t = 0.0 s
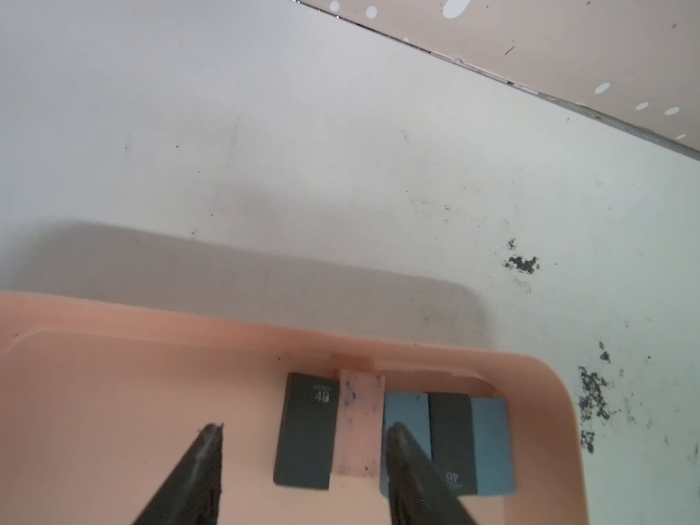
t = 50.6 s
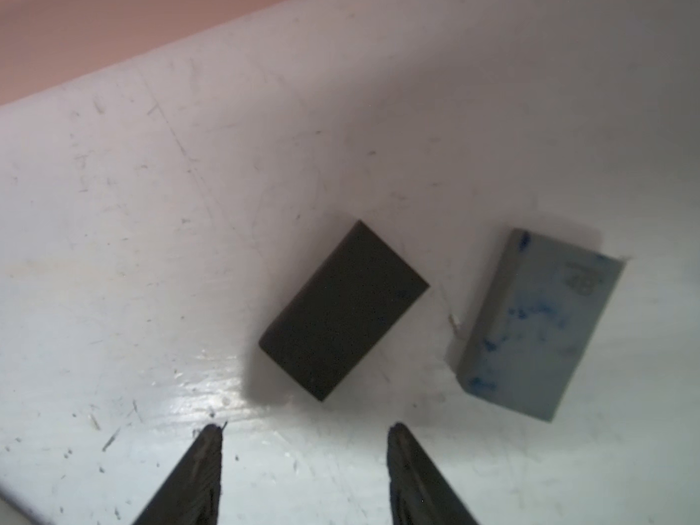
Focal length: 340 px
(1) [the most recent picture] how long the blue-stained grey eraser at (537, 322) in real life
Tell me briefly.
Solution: Looks like 0.044 m.
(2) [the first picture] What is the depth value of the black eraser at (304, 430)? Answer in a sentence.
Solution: It's roughly 0.154 m from the lens.
